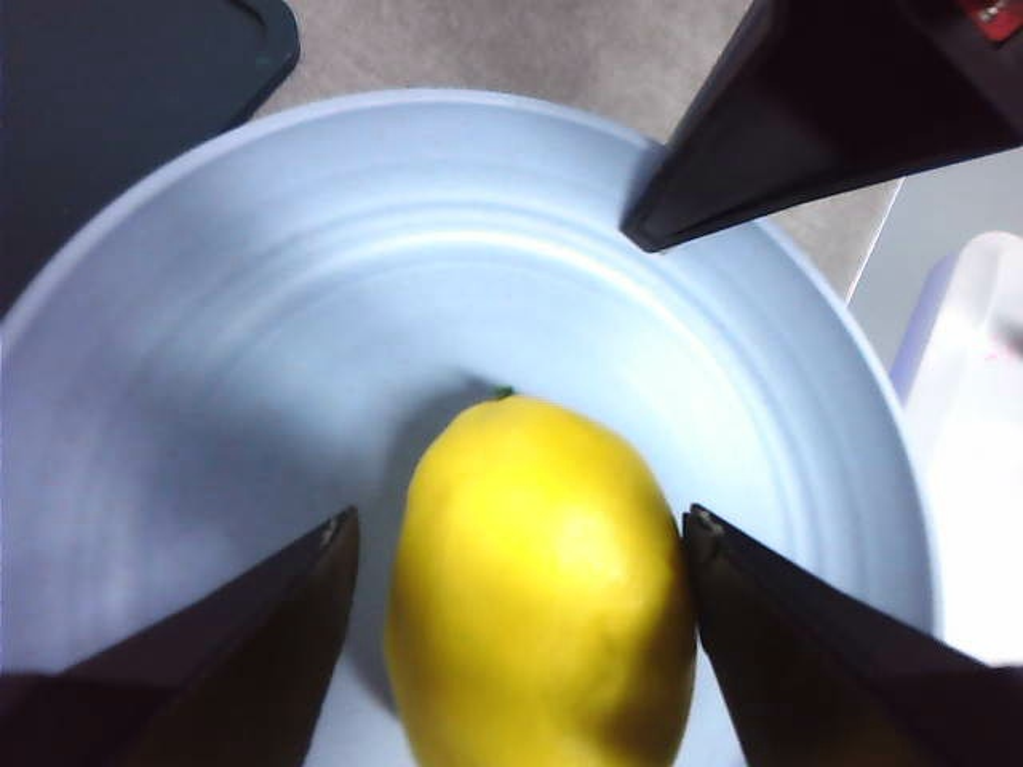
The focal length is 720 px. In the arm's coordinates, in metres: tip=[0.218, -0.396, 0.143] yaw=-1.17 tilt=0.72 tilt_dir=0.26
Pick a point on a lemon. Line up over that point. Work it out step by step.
Lemon: pixel (541, 643)
Spot straight below the gripper: (523, 530)
Offset right in the picture ≈ 0.001 m
Offset up in the picture ≈ -0.019 m
Picture right, in the arm's axes = (cos(yaw), sin(yaw)) = (cos(-1.17), sin(-1.17)) = (0.390, -0.921)
Picture up, in the arm's axes = (-sin(yaw), cos(yaw)) = (0.921, 0.390)
Move = offset right × picture right + offset up × picture up = 0.001 × (0.390, -0.921) + (-0.019) × (0.921, 0.390) = (-0.017, -0.008) m
New position = tip + move = (0.218, -0.396) + (-0.017, -0.008) = (0.201, -0.404) m
Distance to move = √((-0.017)² + (-0.008)²) = 0.019 m
Lined up before the move (within 0.02 m)? 0.019 < 0.02, so yes
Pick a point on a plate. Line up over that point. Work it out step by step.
Plate: pixel (235, 363)
Spot straight below the gripper: (523, 530)
Offset right in the picture ≈ -0.069 m
Offset up in the picture ≈ 0.051 m
Picture right, in the arm's axes = (cos(yaw), sin(yaw)) = (cos(-1.17), sin(-1.17)) = (0.390, -0.921)
Picture up, in the arm's axes = (-sin(yaw), cos(yaw)) = (0.921, 0.390)
Move = offset right × picture right + offset up × picture up = -0.069 × (0.390, -0.921) + 0.051 × (0.921, 0.390) = (0.020, 0.083) m
New position = tip + move = (0.218, -0.396) + (0.020, 0.083) = (0.238, -0.313) m
Distance to move = √(0.020² + 0.083²) = 0.085 m
Lined up before the move (within 0.02 m)? 0.085 ≥ 0.02, so no
